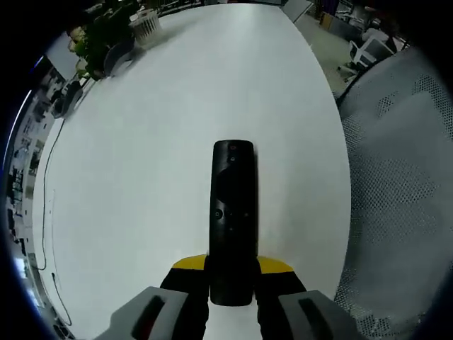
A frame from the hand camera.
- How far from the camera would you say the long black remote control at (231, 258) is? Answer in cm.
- Approximately 9.9 cm.
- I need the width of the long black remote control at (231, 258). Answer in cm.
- Looks like 3.5 cm.
